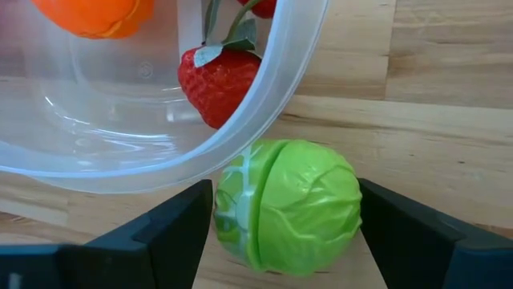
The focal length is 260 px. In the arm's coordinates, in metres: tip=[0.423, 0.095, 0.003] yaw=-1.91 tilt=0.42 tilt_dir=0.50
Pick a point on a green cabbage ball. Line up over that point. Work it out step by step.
Green cabbage ball: at (289, 204)
Where the gripper would land: (286, 190)
Error right in the image ≈ 0.007 m
Error up in the image ≈ 0.002 m
Image right, in the arm's axes = (cos(yaw), sin(yaw)) = (cos(-1.91), sin(-1.91)) = (-0.333, -0.943)
Image up, in the arm's axes = (-sin(yaw), cos(yaw)) = (0.943, -0.333)
Move = error right × image right + error up × image up = 0.007 × (-0.333, -0.943) + 0.002 × (0.943, -0.333) = (0.000, -0.007) m
New position = tip + move = (0.423, 0.095) + (0.000, -0.007) = (0.423, 0.088) m
Length of the move = √(0.000² + (-0.007)²) = 0.007 m
Lined up to begin with (within 0.02 m)? 0.007 < 0.02, so yes
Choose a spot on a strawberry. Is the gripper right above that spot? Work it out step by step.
Strawberry: at (216, 84)
Where the gripper would land: (286, 190)
Error right in the image ≈ -0.026 m
Error up in the image ≈ 0.043 m
Image right, in the arm's axes = (cos(yaw), sin(yaw)) = (cos(-1.91), sin(-1.91)) = (-0.333, -0.943)
Image up, in the arm's axes = (-sin(yaw), cos(yaw)) = (0.943, -0.333)
Move = error right × image right + error up × image up = -0.026 × (-0.333, -0.943) + 0.043 × (0.943, -0.333) = (0.049, 0.010) m
New position = tip + move = (0.423, 0.095) + (0.049, 0.010) = (0.472, 0.105) m
Length of the move = √(0.049² + 0.010²) = 0.050 m
Lined up (within 0.02 m)? 0.050 ≥ 0.02, so no
